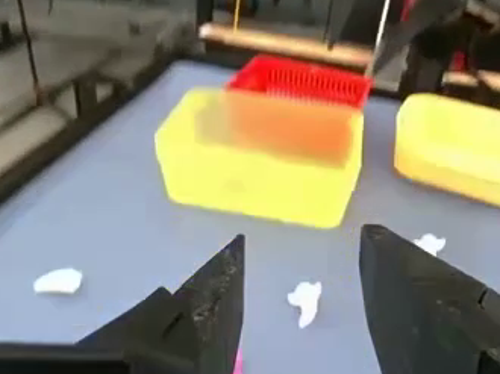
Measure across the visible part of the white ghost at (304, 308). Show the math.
Actual span: about 3.4 cm
Endpoints: (304, 282), (304, 327)
Apparent span = 327 - 282 = 45 px
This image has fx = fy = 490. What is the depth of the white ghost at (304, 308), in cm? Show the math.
Distance = focal length * actual span / apparent span = 490 * 3.4 / 45 = 37.0 cm
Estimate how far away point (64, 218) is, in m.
0.442
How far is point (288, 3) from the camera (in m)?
3.532
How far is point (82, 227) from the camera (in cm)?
43.4
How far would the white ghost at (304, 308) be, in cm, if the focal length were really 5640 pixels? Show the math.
Distance = focal length * actual span / apparent span = 5640 * 3.4 / 45 = 426.1 cm
